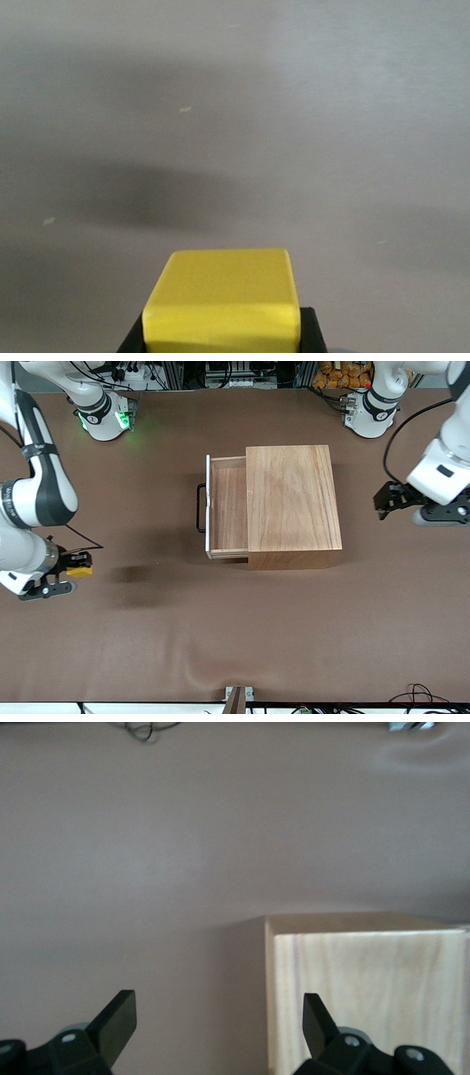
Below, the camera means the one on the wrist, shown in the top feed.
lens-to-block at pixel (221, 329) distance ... 0.13 meters
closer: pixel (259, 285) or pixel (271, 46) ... pixel (259, 285)
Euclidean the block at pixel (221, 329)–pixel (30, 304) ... 0.32 meters
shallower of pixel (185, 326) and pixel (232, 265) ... pixel (185, 326)
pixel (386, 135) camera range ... 0.32 meters
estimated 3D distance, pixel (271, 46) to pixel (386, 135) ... 0.11 meters
